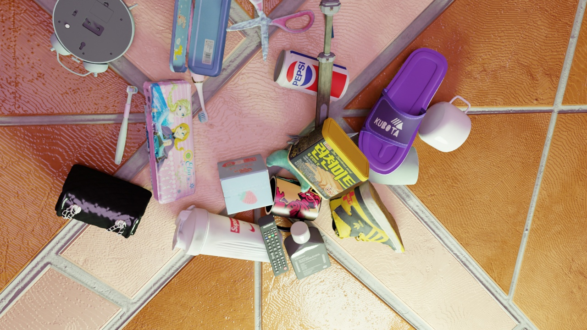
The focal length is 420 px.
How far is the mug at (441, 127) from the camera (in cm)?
88.3
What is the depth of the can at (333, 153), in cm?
81.5
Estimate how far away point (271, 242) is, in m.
0.856
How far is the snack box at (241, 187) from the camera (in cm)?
83.5
